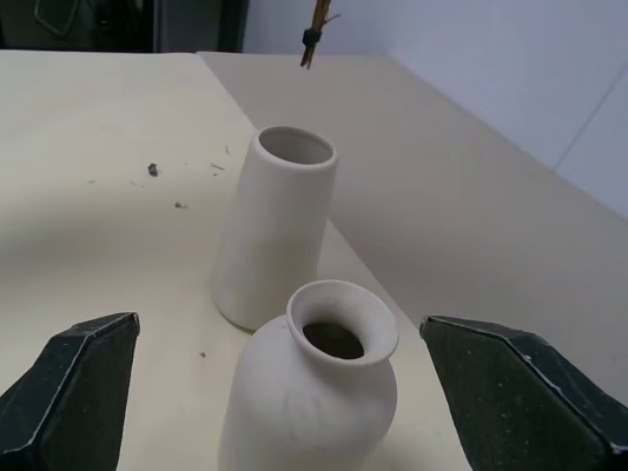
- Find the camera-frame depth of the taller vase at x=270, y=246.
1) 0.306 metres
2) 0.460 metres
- 1
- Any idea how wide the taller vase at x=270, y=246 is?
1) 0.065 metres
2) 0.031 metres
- 1
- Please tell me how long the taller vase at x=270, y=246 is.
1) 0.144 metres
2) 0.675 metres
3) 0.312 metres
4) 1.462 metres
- 1
